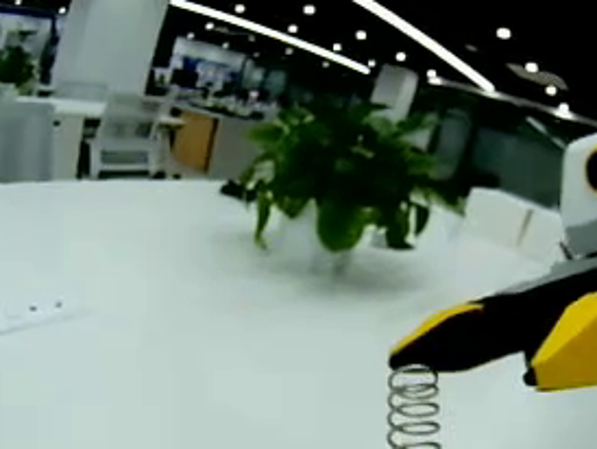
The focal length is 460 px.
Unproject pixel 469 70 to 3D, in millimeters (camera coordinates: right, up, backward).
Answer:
(2221, 2148, -5739)

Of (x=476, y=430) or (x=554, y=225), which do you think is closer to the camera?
(x=476, y=430)

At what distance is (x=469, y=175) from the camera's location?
5.547m

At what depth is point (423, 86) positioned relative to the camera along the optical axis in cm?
577.1

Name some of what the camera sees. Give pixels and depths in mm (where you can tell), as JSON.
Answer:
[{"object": "potted plant", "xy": [340, 179], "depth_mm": 697}, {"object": "steel spring", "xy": [410, 421]}]

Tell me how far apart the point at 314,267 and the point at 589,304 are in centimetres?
65.4

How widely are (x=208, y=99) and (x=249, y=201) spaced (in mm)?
5587

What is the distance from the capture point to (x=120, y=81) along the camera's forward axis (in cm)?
527.1

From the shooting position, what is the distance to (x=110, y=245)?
0.712 m

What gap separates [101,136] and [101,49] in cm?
286.3

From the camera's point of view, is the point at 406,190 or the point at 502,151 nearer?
the point at 406,190

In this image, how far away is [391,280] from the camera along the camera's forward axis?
0.847 metres

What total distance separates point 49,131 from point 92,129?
6.010ft

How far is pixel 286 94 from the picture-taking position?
253.55 inches

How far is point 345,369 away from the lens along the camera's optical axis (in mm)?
501

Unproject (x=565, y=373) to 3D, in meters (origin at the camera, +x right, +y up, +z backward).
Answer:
(0.084, -0.047, -0.123)

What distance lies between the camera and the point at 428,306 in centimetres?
74.8

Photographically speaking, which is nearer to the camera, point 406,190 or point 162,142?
point 406,190
